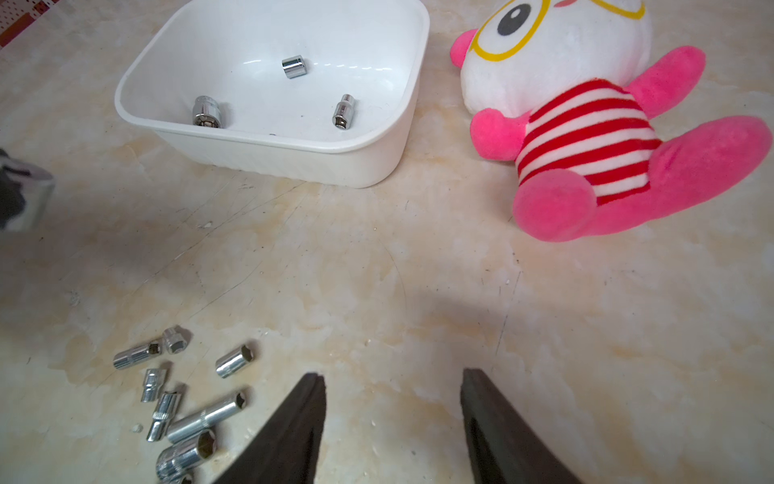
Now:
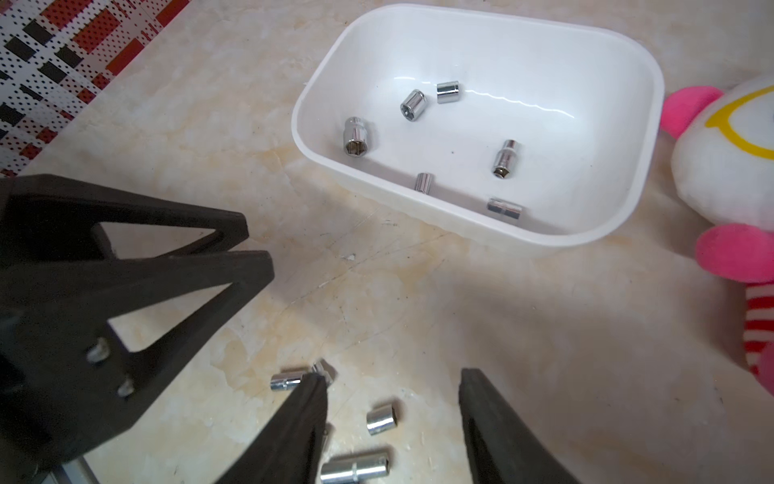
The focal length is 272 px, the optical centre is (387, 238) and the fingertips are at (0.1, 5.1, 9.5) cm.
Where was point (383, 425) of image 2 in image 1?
[233, 364]
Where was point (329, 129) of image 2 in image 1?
[175, 108]
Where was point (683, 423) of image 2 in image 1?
[493, 287]
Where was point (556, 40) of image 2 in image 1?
[359, 4]
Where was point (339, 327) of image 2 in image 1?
[195, 291]
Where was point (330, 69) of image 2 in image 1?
[163, 50]
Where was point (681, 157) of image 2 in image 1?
[462, 80]
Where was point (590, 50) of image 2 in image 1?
[384, 7]
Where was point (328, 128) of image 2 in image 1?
[173, 107]
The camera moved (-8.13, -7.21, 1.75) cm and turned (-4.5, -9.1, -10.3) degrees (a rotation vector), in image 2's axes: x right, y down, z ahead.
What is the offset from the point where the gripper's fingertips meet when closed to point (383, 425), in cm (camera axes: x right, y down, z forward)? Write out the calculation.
In image 1: (233, 364)
Lens distortion: small
With the camera's turn undone = (233, 364) rotated by (4.5, 9.1, 10.3) degrees = (273, 308)
Parallax in y = 308 − 425 = -117 px
Pixels from centre = 308 − 238 = 70 px
Depth = (focal length × move down − pixels from centre × move ahead) / parallax = (272 × (-7.21) − 70 × 1.75) / (-117) = (-1961.12 − 122.5) / (-117) = -2083.62 / (-117) = 17.8 cm
Right of the camera ≈ -0.3 cm
Down from the camera ≈ 11.5 cm
From the fingertips = (right, down, depth) − fingertips = (-0.3, 11.5, 17.8) − (0.1, 5.1, 9.5) = (-0.4, 6.4, 8.3) cm
Between the fingers? no
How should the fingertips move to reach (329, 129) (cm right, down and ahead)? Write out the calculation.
In image 1: (175, 108)
Lens distortion: small
With the camera's turn undone = (175, 108) rotated by (4.5, 9.1, 10.3) degrees = (256, 64)
Parallax in x = 256 − 329 = -73 px
Pixels from centre = 256 − 387 = -131 px
Depth = (focal length × move right − pixels from centre × move ahead) / parallax = (272 × (-8.13) − (-131) × 1.75) / (-73) = (-2211.36 − (-229.25)) / (-73) = -1982.11 / (-73) = 27.2 cm
Right of the camera ≈ -5.9 cm
Down from the camera ≈ -10.2 cm
From the fingertips = (right, down, depth) − fingertips = (-5.9, -10.2, 27.2) − (0.1, 5.1, 9.5) = (-6.0, -15.3, 17.7) cm
Between the fingers? no
